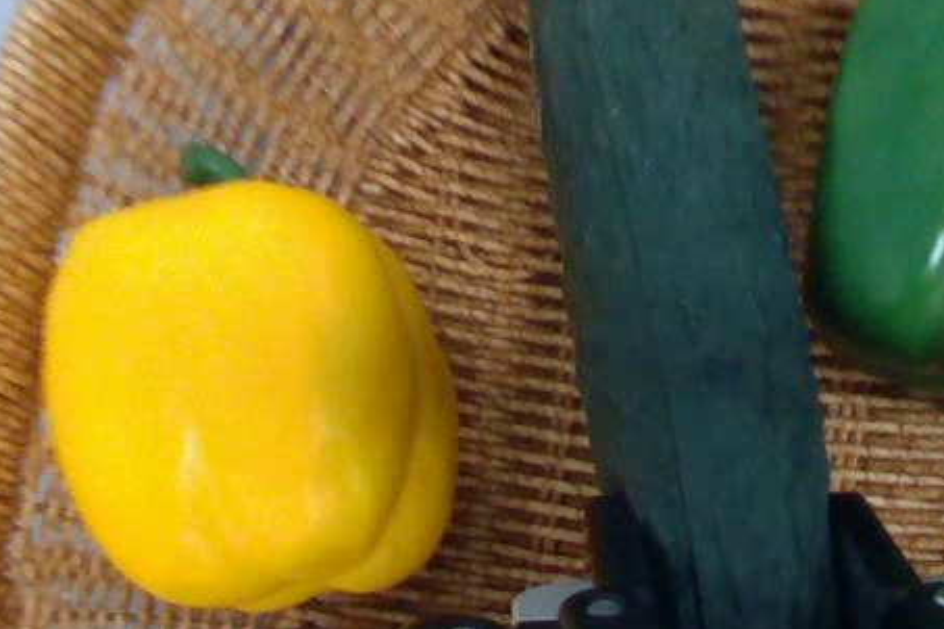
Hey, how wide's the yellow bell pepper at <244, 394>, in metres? I'd say 0.075 metres.
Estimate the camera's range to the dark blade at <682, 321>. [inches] Roughly 6.9 inches from the viewpoint.
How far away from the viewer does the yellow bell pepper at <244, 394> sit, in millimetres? I'd say 219 millimetres.
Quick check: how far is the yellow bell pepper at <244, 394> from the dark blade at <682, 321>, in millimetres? ~83 millimetres
